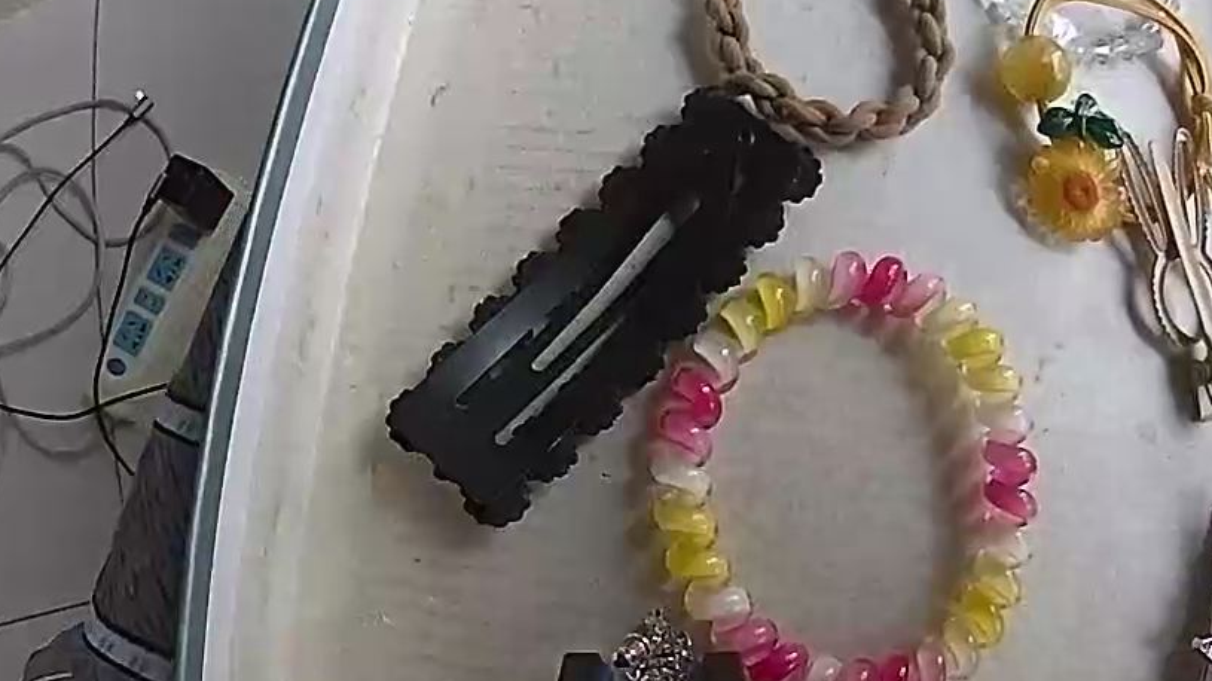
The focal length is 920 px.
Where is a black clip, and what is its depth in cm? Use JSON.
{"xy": [552, 359], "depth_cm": 14.5}
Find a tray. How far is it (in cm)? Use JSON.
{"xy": [501, 23], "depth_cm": 16.2}
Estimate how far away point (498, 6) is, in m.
0.16
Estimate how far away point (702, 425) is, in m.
0.14
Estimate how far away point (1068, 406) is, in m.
0.15
